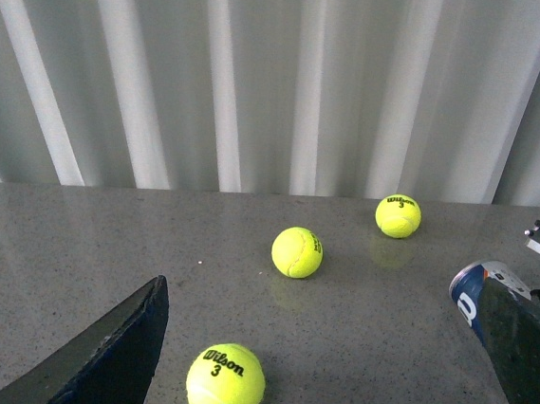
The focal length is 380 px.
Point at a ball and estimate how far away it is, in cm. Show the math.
Position in the image: (226, 385)
Opposite edges: (186, 390), (265, 380)
Span in the image = sqrt((265 - 186)^2 + (390 - 380)^2) = 80 px
Physical span: about 6.7 cm
Distance from the camera = focal length * physical span / span in the image = 380 * 6.7 / 80 = 31.8 cm
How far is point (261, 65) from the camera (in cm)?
58.7
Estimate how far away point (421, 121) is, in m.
0.630
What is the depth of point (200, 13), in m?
0.546
